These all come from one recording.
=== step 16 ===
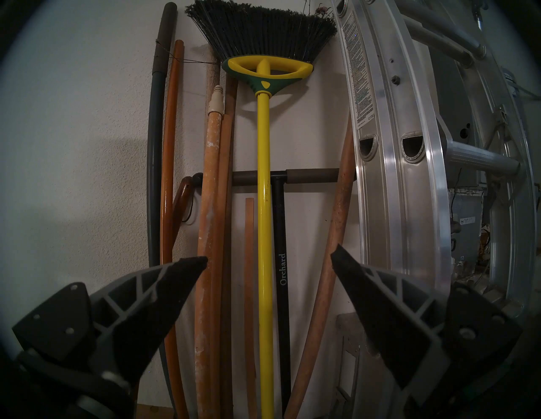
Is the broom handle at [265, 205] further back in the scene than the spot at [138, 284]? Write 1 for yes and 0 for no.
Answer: 1
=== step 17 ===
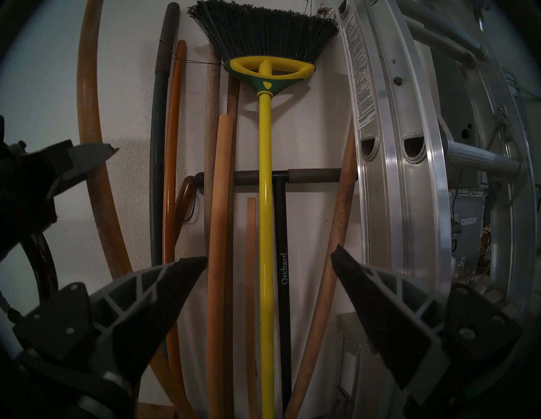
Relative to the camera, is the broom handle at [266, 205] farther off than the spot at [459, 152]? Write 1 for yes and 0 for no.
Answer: 1
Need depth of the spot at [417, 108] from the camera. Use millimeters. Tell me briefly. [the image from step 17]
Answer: Roughly 235 millimetres.
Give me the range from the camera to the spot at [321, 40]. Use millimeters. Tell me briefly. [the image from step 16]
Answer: It's 461 millimetres away.
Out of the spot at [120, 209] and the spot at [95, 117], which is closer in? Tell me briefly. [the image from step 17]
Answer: The spot at [95, 117] is closest.
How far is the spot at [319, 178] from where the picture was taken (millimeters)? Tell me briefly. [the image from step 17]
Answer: Looks like 478 millimetres.
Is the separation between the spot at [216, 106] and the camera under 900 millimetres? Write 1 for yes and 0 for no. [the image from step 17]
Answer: 1
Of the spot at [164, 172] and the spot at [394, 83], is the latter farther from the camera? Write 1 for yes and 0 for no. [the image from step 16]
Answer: 0
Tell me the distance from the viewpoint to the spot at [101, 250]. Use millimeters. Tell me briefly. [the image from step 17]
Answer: Looks like 461 millimetres.
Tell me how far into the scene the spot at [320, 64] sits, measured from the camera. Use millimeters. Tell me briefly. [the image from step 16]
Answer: The depth is 523 millimetres.
